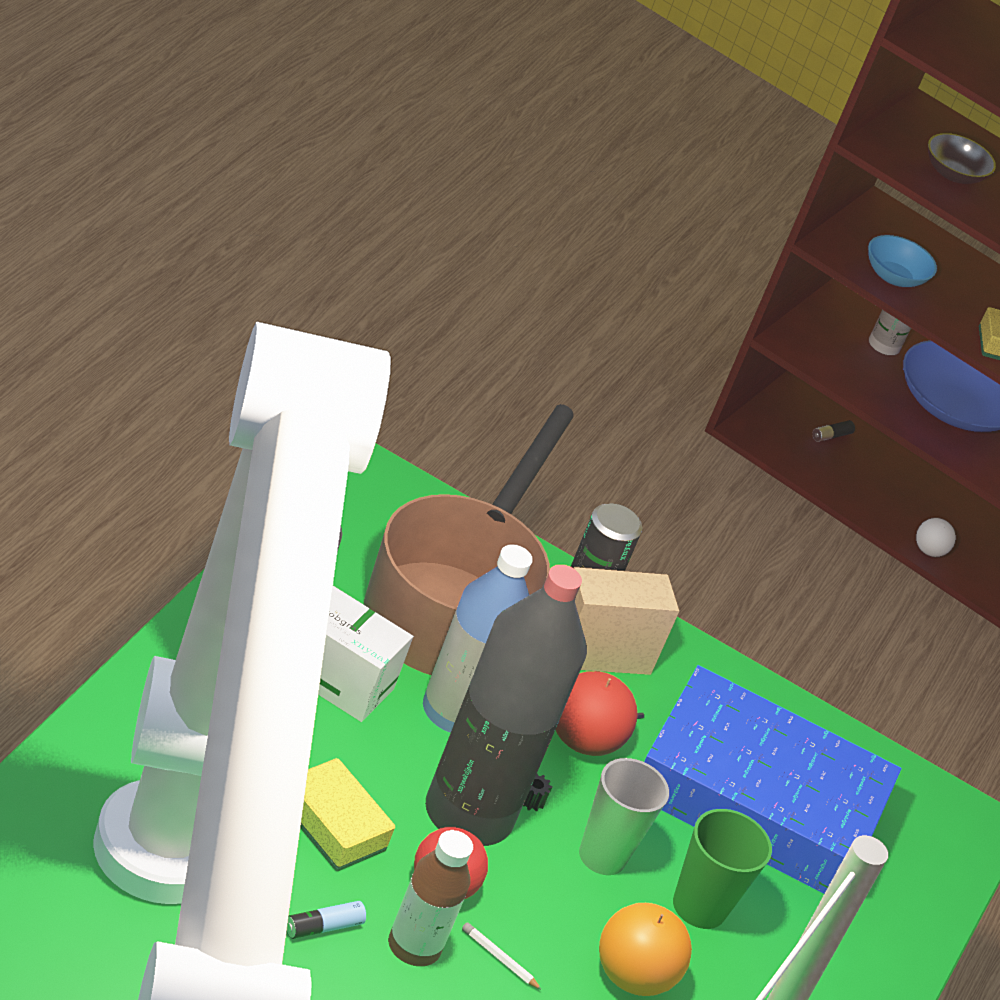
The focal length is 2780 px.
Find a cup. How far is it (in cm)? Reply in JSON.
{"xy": [719, 866], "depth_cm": 252.8}
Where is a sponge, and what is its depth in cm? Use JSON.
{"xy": [342, 817], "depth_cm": 252.5}
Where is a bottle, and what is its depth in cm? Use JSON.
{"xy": [510, 711], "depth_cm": 247.9}
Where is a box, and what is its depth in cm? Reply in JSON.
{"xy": [770, 775], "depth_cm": 269.3}
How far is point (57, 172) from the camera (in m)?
4.219
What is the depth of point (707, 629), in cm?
385.8
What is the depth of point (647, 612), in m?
2.771
